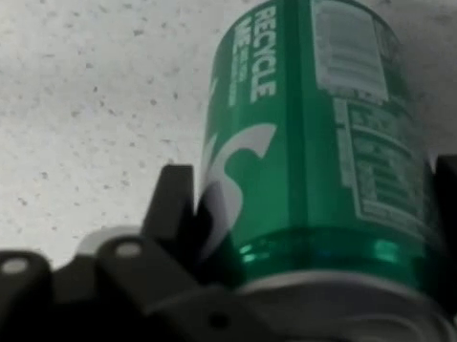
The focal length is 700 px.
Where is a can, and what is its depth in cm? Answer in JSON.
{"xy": [324, 245], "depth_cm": 13.0}
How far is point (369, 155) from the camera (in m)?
0.148
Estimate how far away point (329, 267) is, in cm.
12.7
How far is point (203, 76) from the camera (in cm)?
22.8
